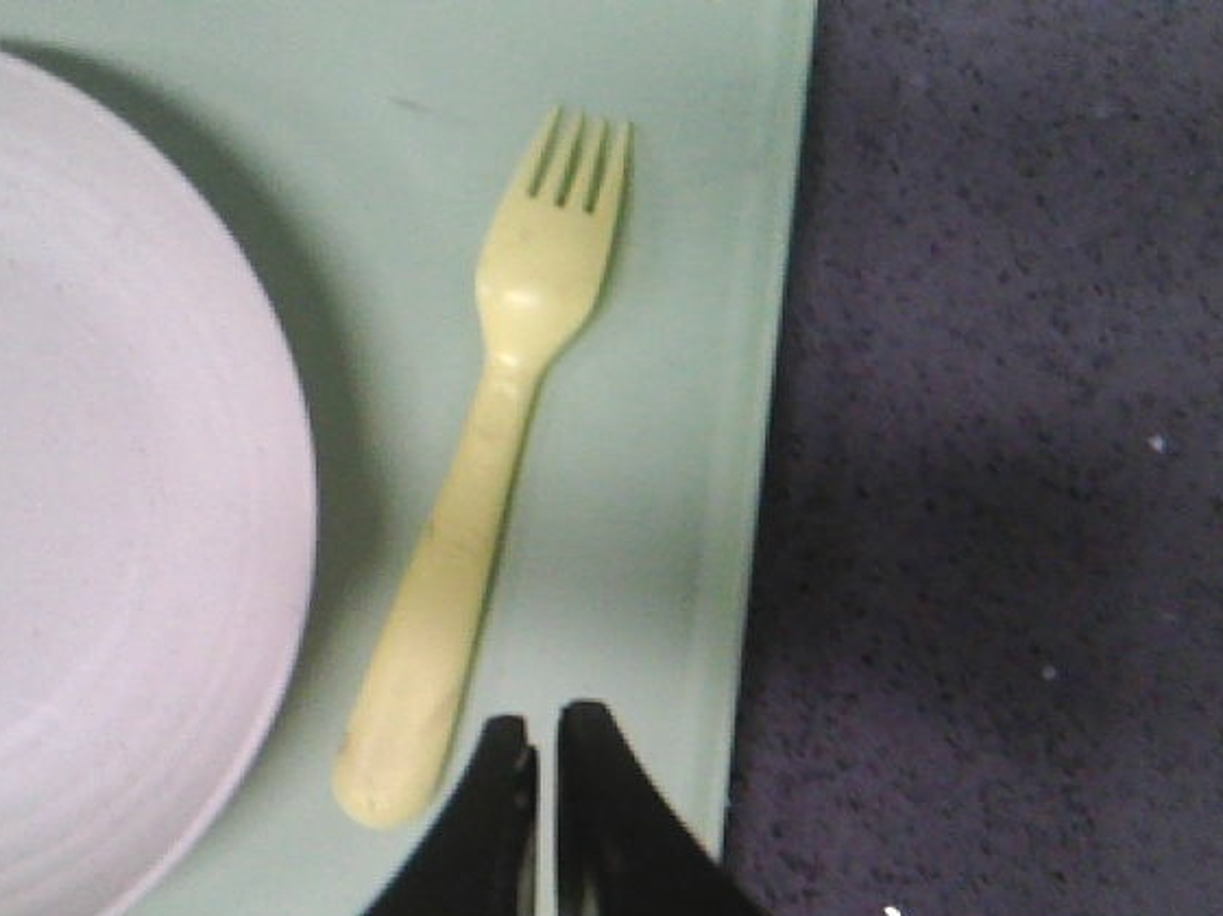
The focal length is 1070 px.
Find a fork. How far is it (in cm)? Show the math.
Position in the image: (543, 260)
Endpoints: (383, 824), (585, 116)
Size in pixels = sqrt((585 - 383)^2 + (824 - 116)^2) = 736 px
True size ≈ 15.7 cm
Distance = focal length * true size / size in pixels = 1070 * 15.7 / 736 = 22.8 cm
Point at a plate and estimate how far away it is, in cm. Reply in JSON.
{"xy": [83, 456], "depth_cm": 23.0}
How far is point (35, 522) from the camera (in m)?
0.230
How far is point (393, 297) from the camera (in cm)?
23.4
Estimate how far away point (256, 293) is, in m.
0.205
